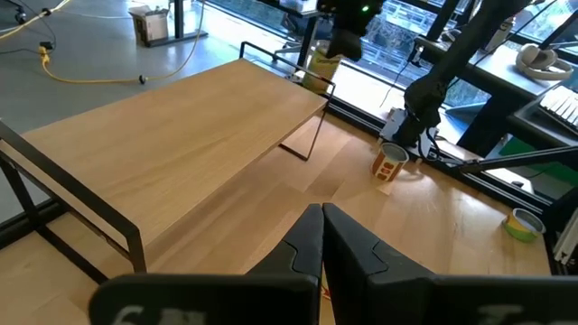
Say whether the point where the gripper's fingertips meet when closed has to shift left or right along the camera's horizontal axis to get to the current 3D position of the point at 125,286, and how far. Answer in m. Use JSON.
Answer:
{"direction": "left", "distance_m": 0.030}

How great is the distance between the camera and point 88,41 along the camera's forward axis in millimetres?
2395

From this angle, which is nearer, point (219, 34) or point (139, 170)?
point (139, 170)

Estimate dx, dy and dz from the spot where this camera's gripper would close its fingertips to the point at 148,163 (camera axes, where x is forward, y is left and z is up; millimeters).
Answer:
(203, 164, 21)

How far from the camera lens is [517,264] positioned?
54.6 cm

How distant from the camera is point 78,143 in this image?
308mm

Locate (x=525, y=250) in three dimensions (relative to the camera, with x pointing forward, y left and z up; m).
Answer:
(0.580, -0.469, -0.171)

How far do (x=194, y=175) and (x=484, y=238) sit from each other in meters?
0.571

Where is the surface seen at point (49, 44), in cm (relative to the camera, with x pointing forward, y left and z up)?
(215.8, 180.6, 90.2)

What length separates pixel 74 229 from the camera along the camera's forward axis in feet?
1.277

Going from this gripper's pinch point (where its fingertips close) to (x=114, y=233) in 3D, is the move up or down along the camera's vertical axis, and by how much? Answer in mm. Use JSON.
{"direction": "down", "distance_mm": 38}

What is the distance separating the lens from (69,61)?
2.112 metres

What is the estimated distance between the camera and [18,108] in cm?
166.5

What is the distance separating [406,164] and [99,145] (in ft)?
2.057

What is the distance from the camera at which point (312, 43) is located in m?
2.253

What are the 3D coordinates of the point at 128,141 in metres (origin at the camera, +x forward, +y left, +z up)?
(0.331, 0.185, 0.028)

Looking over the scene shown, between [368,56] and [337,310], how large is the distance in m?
3.369

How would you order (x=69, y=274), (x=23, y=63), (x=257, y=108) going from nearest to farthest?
(x=69, y=274) < (x=257, y=108) < (x=23, y=63)

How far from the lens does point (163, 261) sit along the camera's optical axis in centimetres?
38.9

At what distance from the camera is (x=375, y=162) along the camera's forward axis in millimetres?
644

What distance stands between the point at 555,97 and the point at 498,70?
276 millimetres

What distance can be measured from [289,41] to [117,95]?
5.823 ft

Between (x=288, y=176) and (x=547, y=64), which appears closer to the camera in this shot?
(x=288, y=176)

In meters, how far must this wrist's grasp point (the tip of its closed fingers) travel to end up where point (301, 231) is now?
0.030

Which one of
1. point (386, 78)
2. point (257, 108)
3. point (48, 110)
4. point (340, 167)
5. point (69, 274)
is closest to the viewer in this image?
point (69, 274)

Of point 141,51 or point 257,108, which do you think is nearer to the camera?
point 257,108

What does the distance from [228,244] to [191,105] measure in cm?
20.8
